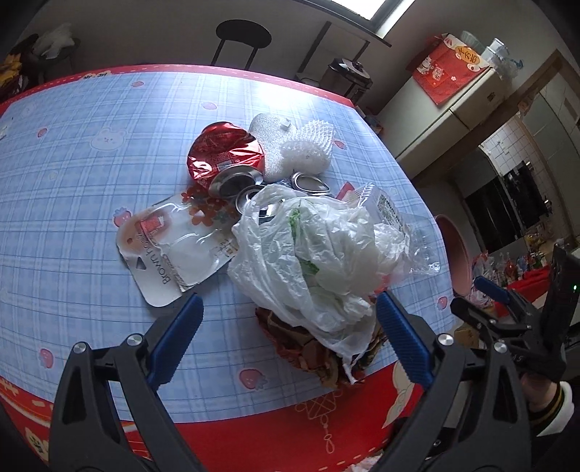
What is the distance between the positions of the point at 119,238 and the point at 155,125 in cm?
19.5

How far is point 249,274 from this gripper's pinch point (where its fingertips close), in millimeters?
48

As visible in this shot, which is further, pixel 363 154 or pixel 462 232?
pixel 462 232

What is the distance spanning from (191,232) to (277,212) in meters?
0.112

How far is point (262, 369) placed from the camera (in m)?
0.209

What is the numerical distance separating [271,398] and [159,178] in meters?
0.299

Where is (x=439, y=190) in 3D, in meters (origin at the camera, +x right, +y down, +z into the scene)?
(1.862, -0.529, 2.316)

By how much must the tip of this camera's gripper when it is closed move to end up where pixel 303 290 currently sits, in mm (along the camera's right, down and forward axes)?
(10, 6, 27)

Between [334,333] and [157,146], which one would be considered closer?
[334,333]

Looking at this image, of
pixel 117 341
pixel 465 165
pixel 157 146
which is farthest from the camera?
pixel 465 165

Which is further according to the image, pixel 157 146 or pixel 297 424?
pixel 157 146

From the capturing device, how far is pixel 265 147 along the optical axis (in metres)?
0.316

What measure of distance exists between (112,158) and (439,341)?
0.380 meters

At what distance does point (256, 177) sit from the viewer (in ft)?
0.825

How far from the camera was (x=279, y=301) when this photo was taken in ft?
0.528

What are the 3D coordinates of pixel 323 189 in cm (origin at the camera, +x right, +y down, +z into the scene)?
(4.4, -5.8, 28.9)

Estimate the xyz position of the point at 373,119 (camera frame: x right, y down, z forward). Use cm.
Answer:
(65.8, -89.8, 152.2)

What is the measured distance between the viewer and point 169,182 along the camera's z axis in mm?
254

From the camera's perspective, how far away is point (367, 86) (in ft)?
3.365

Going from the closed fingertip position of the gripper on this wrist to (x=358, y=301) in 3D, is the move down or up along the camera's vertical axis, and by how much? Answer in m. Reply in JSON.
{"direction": "down", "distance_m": 0.020}

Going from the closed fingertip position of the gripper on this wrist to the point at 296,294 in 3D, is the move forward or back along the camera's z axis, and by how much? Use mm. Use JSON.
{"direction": "forward", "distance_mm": 26}

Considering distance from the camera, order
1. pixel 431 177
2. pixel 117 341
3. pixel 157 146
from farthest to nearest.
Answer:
pixel 431 177 > pixel 157 146 > pixel 117 341

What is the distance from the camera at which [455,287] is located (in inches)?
22.05

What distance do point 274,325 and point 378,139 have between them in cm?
50.1

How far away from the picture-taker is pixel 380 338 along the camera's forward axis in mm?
217

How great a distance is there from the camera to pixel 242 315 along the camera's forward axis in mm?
227

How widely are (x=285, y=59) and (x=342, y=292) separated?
4.820 feet
